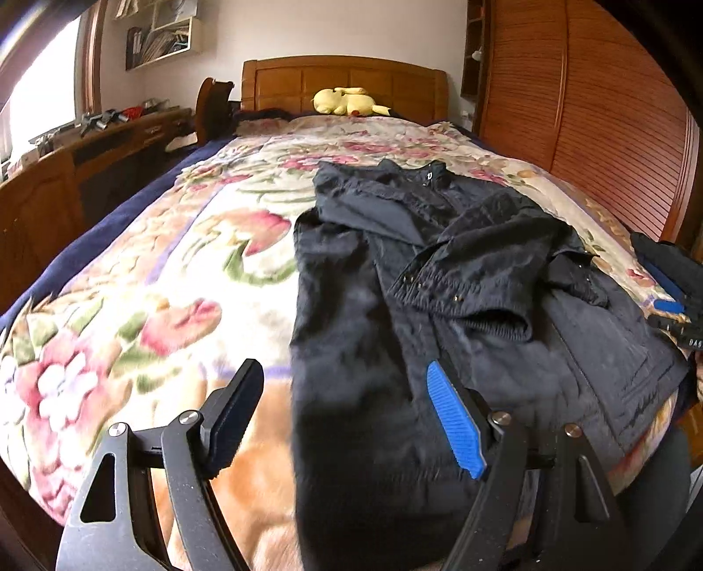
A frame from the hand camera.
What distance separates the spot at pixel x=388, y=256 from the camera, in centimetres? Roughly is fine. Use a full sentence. In camera coordinates, the spot at pixel x=388, y=256 has a depth of 29 centimetres.
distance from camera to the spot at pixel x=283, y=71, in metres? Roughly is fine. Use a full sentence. Seen from the camera, the spot at pixel x=283, y=71 lies at a depth of 1.28 metres.
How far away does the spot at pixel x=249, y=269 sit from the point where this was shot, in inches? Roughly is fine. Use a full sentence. Measured from the camera, the spot at pixel x=249, y=269 is 11 inches away.
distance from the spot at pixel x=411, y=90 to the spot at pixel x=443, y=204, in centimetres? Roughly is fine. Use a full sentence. The distance of the spot at pixel x=411, y=90 from the spot at pixel x=443, y=204 is about 160 centimetres.
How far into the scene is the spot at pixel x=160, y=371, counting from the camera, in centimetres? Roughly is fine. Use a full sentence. The camera is separated from the spot at pixel x=160, y=371 by 17 centimetres.
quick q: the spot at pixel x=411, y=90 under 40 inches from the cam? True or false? False.
